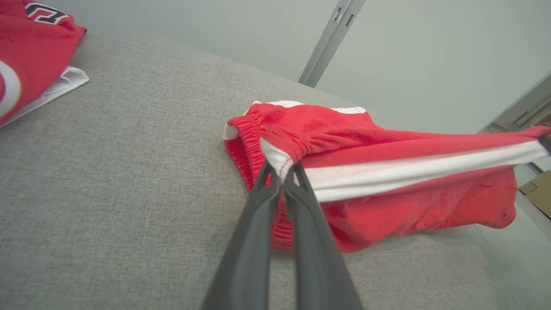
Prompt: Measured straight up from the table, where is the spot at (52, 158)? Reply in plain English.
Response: Its height is 0 mm.

